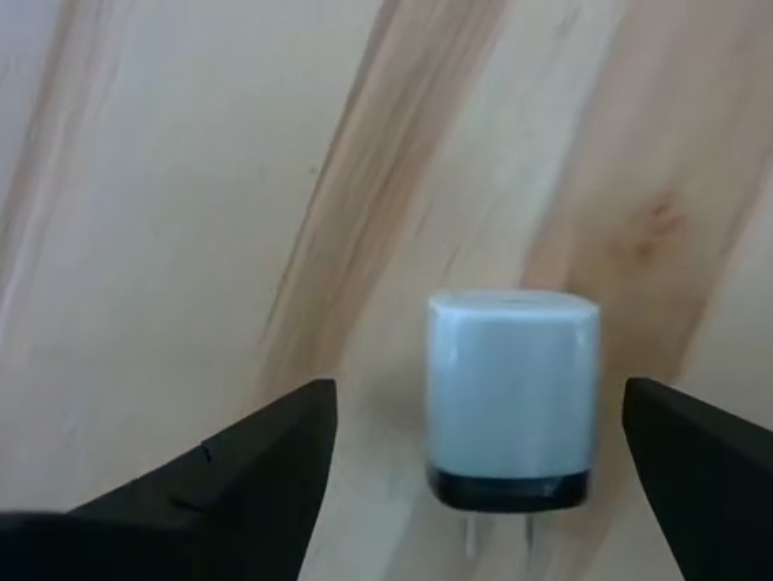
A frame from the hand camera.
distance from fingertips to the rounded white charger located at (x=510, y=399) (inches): 1.0
